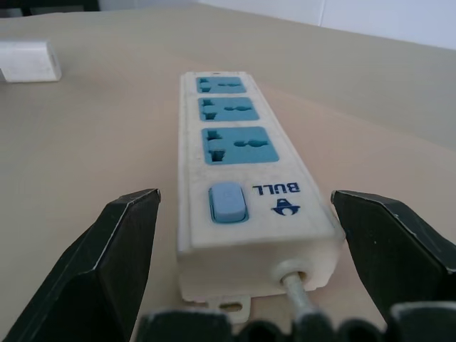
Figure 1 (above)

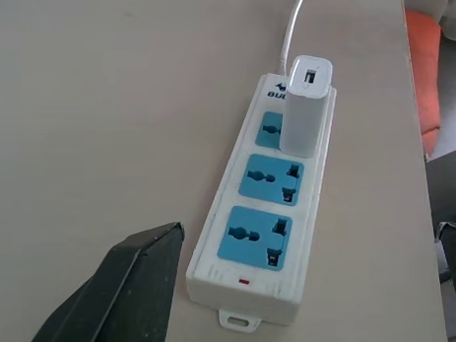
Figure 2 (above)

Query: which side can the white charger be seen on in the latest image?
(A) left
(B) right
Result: B
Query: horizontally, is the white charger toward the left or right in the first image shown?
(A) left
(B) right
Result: A
